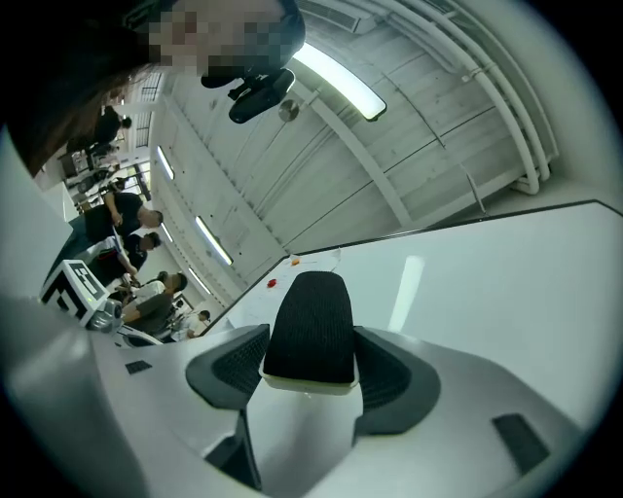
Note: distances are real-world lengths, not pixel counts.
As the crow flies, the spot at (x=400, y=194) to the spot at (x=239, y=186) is 224 cm.
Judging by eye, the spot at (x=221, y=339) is 7 cm from the camera.
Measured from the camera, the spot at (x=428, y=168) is 102 cm away.
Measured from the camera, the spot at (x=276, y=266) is 53 cm away.
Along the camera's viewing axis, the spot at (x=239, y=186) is 211 cm out.
